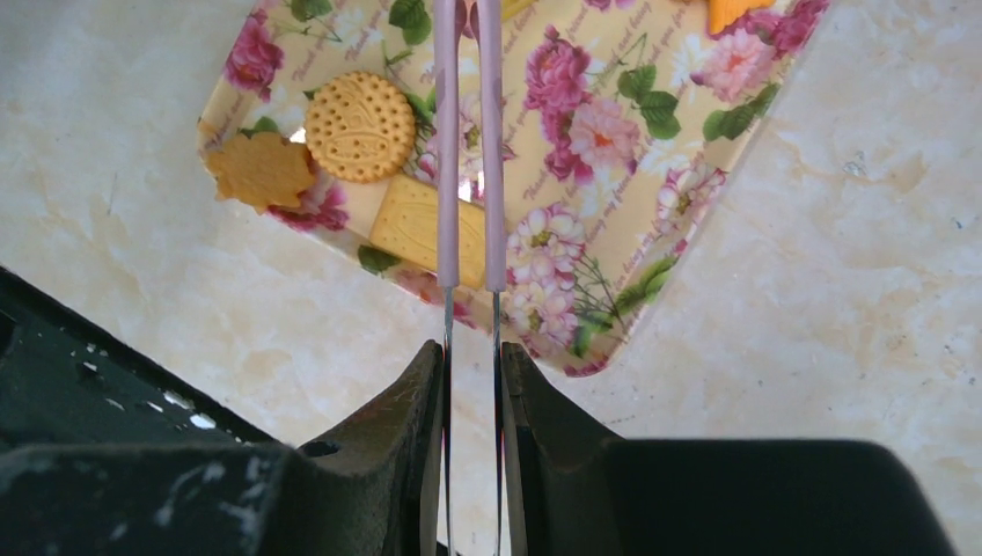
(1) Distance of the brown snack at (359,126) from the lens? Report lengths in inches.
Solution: 8.6 in
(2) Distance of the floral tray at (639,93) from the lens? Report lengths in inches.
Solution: 8.9 in
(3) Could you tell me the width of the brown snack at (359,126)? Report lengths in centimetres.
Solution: 4.8 cm
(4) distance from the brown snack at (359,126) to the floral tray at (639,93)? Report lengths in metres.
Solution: 0.126 m
